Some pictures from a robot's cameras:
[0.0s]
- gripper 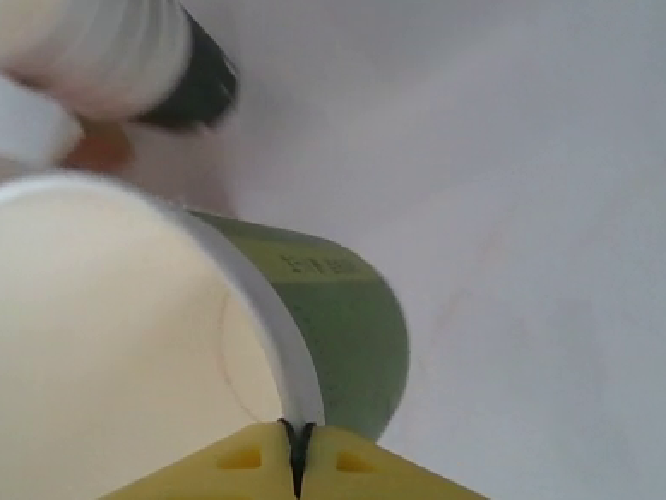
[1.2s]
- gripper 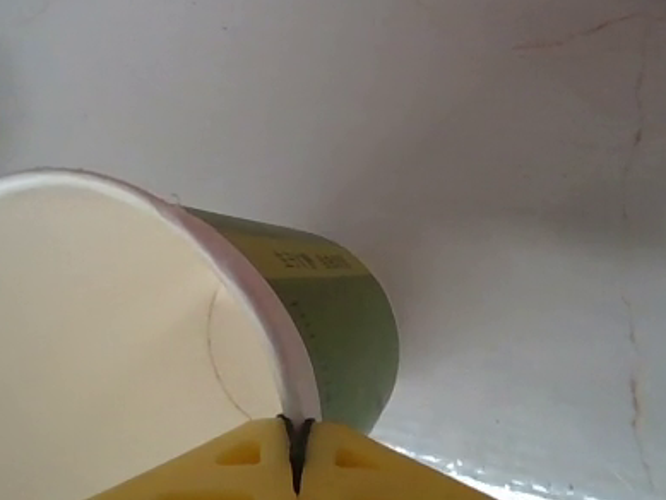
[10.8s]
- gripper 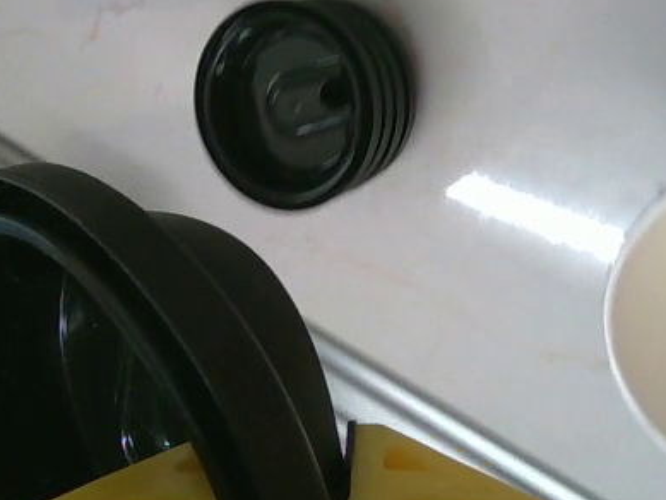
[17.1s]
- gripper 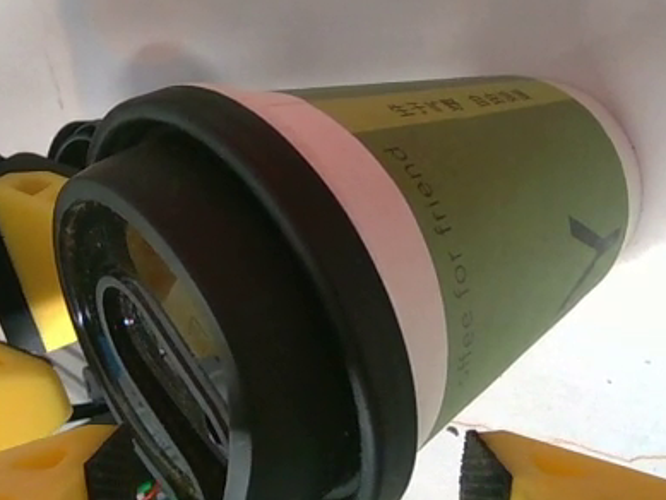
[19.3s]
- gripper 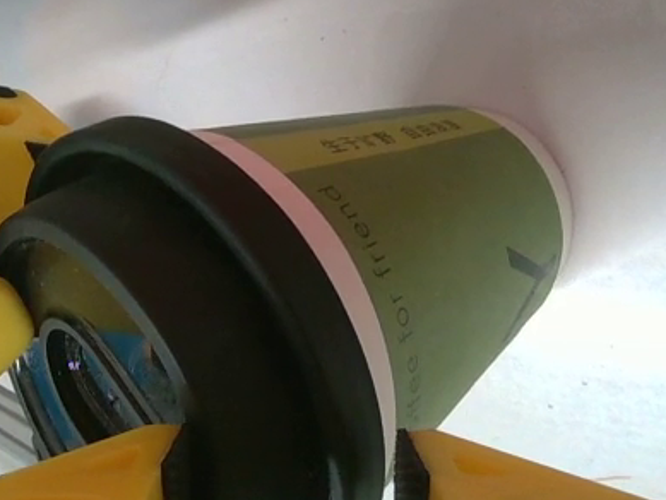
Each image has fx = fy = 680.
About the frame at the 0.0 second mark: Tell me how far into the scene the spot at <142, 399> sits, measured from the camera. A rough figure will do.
Roughly 163 mm.
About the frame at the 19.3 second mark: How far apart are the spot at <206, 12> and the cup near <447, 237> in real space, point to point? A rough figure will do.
Close to 165 mm.
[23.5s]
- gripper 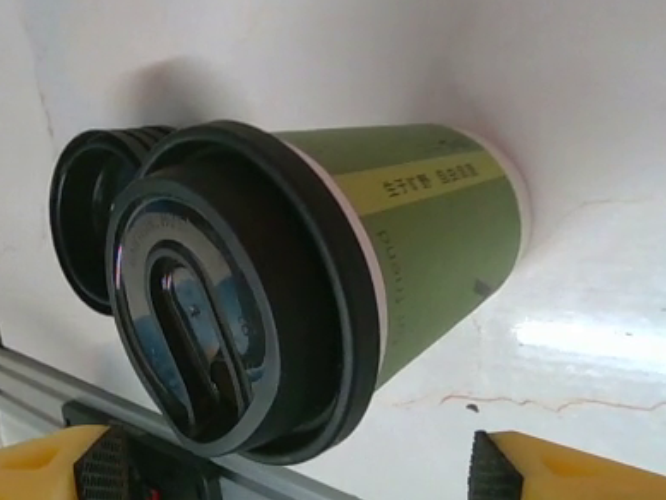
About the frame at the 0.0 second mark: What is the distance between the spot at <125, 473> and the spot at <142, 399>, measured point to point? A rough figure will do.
Roughly 17 mm in a straight line.
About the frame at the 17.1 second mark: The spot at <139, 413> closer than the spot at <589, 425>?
yes
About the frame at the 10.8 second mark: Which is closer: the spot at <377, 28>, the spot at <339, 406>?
The spot at <377, 28> is the nearer one.
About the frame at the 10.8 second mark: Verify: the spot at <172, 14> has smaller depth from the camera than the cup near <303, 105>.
no
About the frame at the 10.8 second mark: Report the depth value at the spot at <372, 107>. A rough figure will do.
Estimated at 264 mm.
